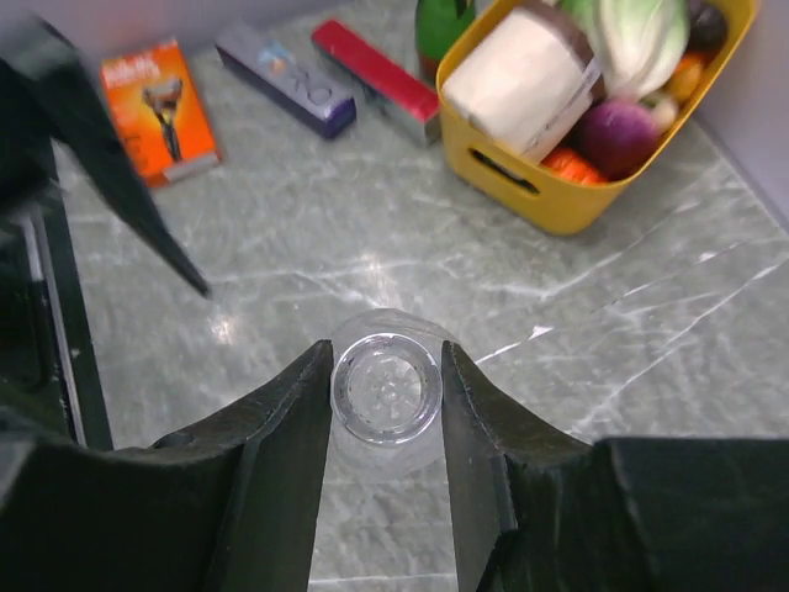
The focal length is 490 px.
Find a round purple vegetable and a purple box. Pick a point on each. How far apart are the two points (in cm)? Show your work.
Round purple vegetable: at (613, 133), depth ~ 43.1 cm
Purple box: at (282, 82), depth ~ 54.9 cm
Gap in the image plane ~ 33.9 cm
Depth gap = 54.9 - 43.1 = 11.8 cm
Distance = sqrt(gap in the image plane**2 + depth gap**2) = sqrt(33.9**2 + 11.8**2) = 35.9 cm
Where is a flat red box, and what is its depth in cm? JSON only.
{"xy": [375, 68], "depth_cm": 53.8}
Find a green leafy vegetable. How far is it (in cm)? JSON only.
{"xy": [641, 31], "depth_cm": 41.3}
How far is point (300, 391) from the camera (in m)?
0.101
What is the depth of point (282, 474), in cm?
8.5
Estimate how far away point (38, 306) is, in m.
0.501
